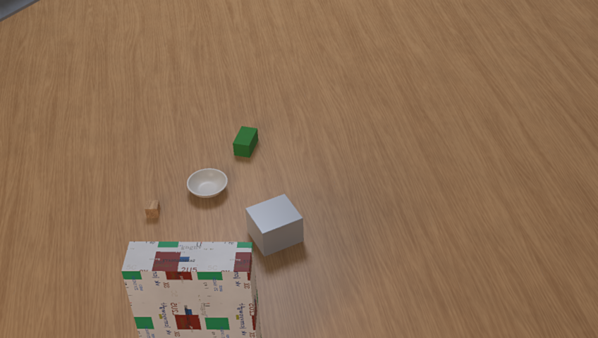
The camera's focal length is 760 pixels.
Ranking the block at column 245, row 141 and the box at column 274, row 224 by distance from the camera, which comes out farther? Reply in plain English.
The block, by depth.

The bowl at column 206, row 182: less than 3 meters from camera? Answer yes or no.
Yes.

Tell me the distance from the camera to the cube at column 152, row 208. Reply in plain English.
1.55 meters, roughly.

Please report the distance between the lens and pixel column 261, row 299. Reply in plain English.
Depth: 1.40 meters.

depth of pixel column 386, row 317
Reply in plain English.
Somewhere near 1.36 meters.

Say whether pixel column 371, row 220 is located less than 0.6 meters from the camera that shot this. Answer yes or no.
No.

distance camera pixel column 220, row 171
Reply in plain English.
Maybe 1.63 meters.

